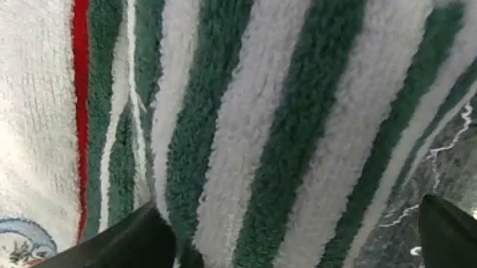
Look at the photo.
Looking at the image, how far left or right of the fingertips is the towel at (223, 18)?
1.2cm left.
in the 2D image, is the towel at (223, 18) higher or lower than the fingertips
Higher.
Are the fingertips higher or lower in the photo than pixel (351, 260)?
Higher.
